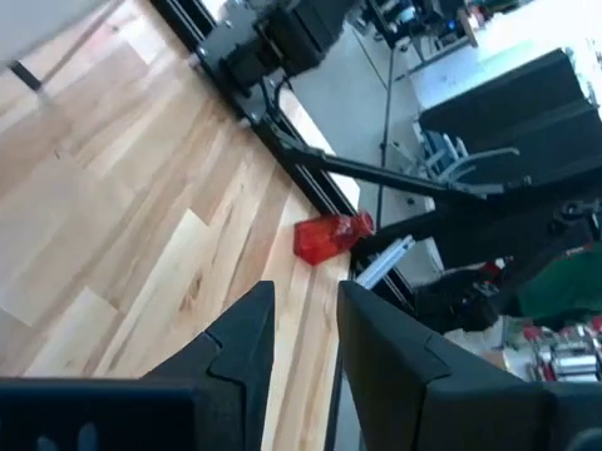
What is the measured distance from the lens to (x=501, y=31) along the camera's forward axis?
5.21 meters

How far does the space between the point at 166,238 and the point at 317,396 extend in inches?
11.50

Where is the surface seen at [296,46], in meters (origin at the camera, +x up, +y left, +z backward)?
(0.219, 0.006, -0.499)

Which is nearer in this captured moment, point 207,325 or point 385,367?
point 385,367

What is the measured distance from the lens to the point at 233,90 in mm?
553

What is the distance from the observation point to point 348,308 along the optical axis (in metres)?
0.09

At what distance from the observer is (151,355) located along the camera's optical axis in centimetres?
34.8

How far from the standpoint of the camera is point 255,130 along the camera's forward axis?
0.60 meters

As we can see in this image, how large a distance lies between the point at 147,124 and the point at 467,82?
17.954 ft

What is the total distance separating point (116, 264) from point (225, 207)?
0.17 metres

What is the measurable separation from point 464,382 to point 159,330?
0.35 m

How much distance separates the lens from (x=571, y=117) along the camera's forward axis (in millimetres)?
3689

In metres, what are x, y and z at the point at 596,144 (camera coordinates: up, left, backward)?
(0.680, -2.481, -3.562)

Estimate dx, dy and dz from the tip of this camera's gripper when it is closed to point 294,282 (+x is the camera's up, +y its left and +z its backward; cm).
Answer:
(-6.0, 1.3, -45.9)

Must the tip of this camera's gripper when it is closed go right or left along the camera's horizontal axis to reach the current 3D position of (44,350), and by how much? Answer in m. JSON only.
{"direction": "left", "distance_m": 0.187}

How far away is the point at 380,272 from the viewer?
693mm

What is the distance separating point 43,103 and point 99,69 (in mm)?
84

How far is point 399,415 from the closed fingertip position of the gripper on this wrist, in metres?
0.04

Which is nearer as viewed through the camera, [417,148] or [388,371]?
[388,371]

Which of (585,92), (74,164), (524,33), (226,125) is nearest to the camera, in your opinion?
(74,164)

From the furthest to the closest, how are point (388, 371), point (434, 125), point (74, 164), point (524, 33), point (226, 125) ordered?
point (524, 33) → point (434, 125) → point (226, 125) → point (74, 164) → point (388, 371)

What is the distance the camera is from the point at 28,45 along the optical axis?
18.5 cm

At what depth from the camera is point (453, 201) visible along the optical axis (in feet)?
2.07

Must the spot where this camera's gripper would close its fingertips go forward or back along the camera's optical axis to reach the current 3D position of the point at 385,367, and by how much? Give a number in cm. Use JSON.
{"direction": "back", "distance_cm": 3.5}

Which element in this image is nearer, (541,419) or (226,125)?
(541,419)

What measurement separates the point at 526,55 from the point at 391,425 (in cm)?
587.7

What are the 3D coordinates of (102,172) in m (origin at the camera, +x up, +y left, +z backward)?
(0.049, 0.184, -0.364)
